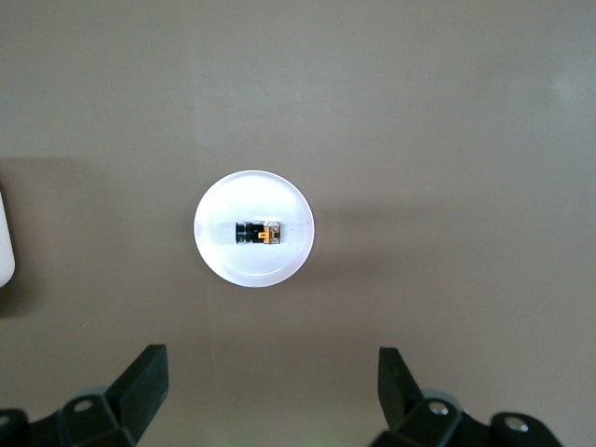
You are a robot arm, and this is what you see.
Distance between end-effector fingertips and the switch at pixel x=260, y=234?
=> 381 millimeters
